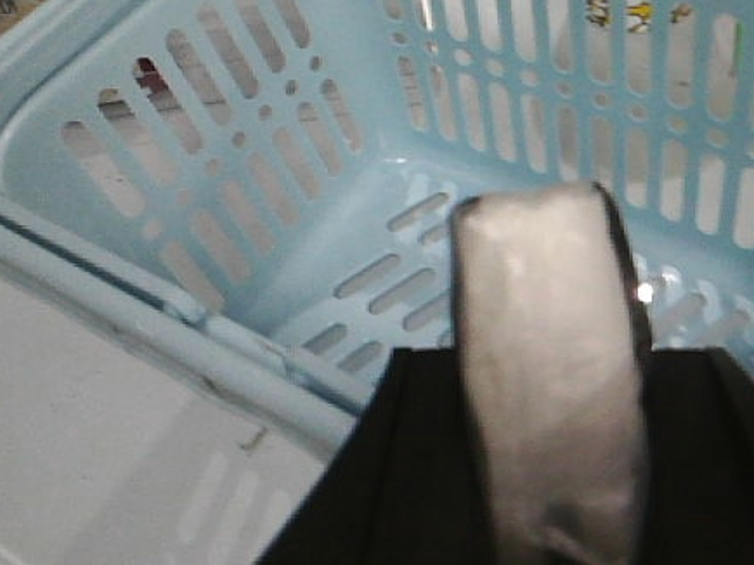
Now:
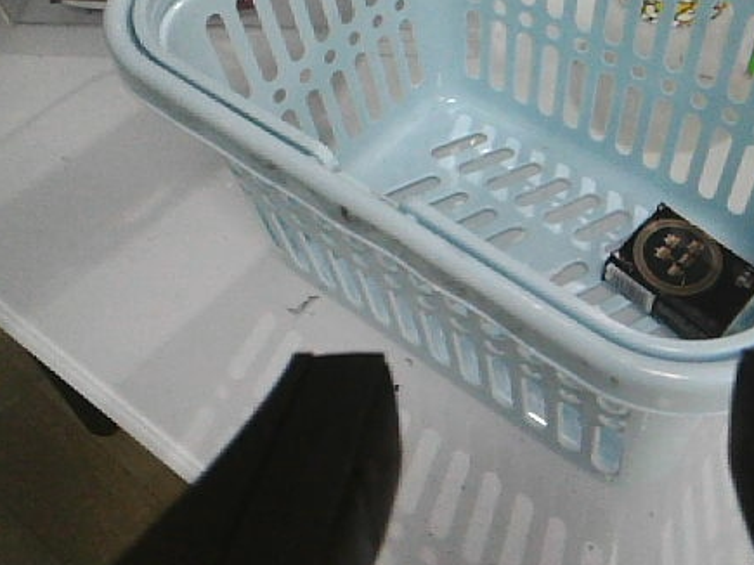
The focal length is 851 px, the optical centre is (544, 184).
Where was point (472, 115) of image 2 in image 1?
[428, 172]
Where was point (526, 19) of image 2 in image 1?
[462, 57]
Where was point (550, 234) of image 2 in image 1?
hidden
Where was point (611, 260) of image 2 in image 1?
hidden
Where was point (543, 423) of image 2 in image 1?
hidden
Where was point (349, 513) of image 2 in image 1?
on the gripper
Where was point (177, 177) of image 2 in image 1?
hidden
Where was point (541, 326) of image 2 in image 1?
hidden
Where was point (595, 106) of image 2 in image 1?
[560, 144]
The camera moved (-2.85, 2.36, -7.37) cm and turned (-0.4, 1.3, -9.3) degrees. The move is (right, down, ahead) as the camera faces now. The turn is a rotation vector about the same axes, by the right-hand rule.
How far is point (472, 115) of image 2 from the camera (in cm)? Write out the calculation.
In image 1: (428, 172)
Lens distortion: small
Without the rotation = (428, 172) rotated by (0.4, -1.3, 9.3) degrees = (412, 146)
Shift in x = 412 - 472 = -60 px
Pixels from centre = 412 - 544 = -132 px
Depth = (focal length * move right - pixels from centre * move ahead) / shift = (851 * (-2.85) - (-132) * (-7.37)) / (-60) = (-2425.35 - 972.84) / (-60) = -3398.19 / (-60) = 56.6 cm
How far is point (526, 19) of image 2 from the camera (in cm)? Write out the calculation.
In image 1: (462, 57)
Lens distortion: small
Without the rotation = (462, 57) rotated by (0.4, -1.3, 9.3) degrees = (465, 37)
Shift in x = 465 - 526 = -61 px
Pixels from centre = 465 - 544 = -79 px
Depth = (focal length * move right - pixels from centre * move ahead) / shift = (851 * (-2.85) - (-79) * (-7.37)) / (-61) = (-2425.35 - 582.23) / (-61) = -3007.58 / (-61) = 49.3 cm
